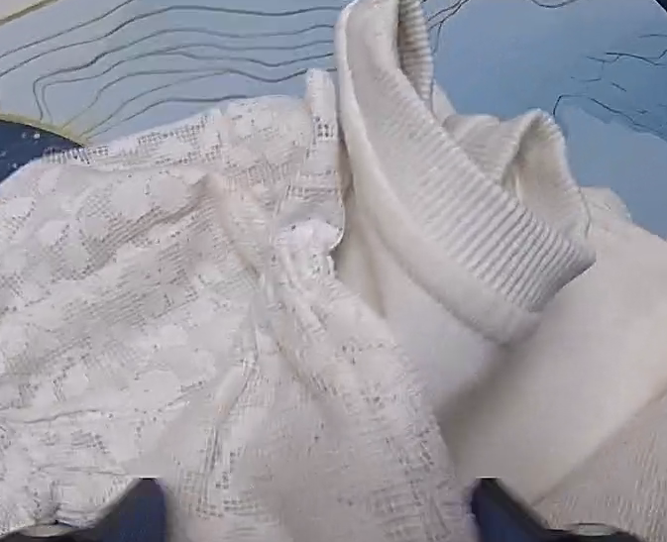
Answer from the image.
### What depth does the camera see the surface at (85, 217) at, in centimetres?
It's roughly 17.1 cm from the lens.

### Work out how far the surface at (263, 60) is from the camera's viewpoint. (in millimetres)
The camera is 320 mm from the surface at (263, 60).

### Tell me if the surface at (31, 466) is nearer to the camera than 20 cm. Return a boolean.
True

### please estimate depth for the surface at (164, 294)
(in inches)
Its depth is about 6.6 in.

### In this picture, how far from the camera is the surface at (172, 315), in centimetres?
The depth is 16.7 cm.

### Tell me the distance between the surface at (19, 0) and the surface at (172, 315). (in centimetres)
Best guess: 23.0 cm.

